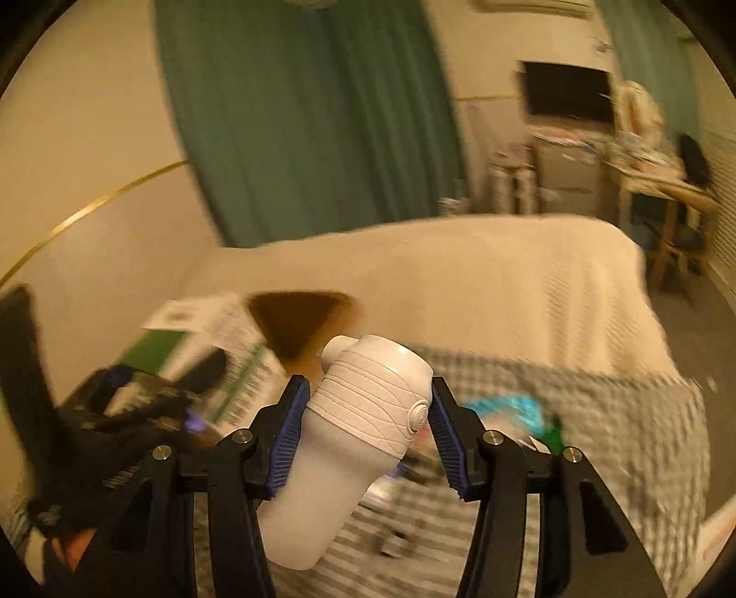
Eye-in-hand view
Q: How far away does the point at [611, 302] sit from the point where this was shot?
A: ~36.5 cm.
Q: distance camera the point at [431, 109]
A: ~175.5 cm.
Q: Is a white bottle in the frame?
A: Yes.
